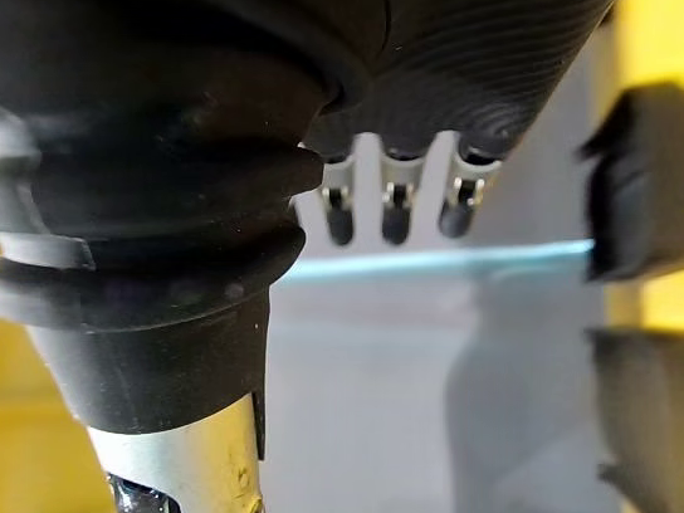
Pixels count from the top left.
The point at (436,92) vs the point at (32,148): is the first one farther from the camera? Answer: yes
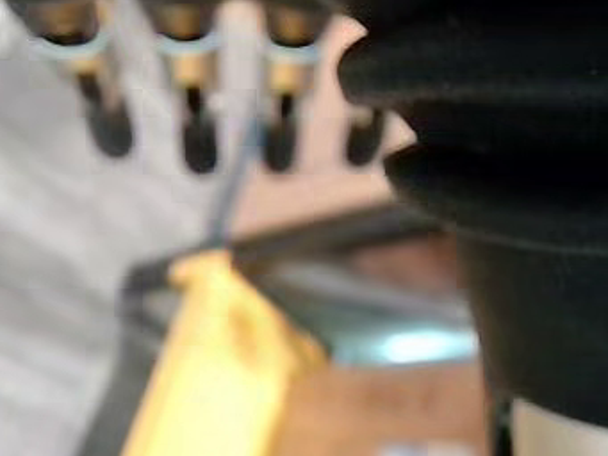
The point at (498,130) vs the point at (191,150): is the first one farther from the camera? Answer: no
